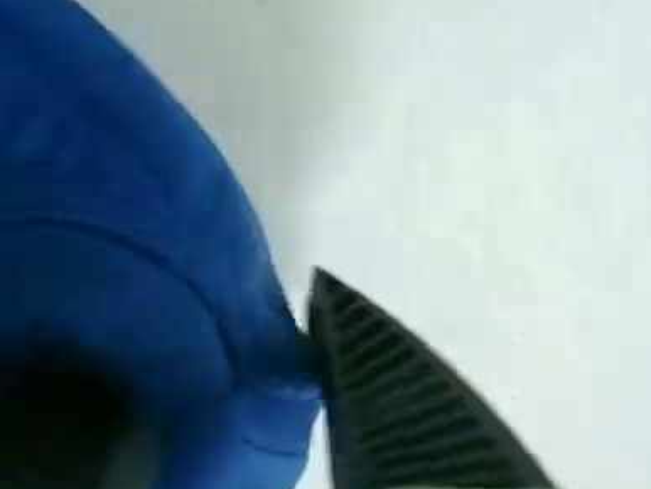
Depth-wise, the surface at (510,247) exceeds the surface at (349,427) by 6.2 centimetres.
Measured from the camera, the surface at (294,184) is 14.3 centimetres away.
The distance between the lens and the surface at (505,198) is 15.5 centimetres.
A straight line from the surface at (349,427) to the surface at (324,484) would be 7.3 centimetres long.
A string stretched from the surface at (505,198) to the surface at (366,63) would measure 4.0 centimetres.
The camera sees the surface at (358,152) at a depth of 14.5 centimetres.
A straight line from the surface at (358,152) to the surface at (294,184) would be 1.4 centimetres long.
In this image, the depth of the surface at (324,484) is roughly 16.5 centimetres.
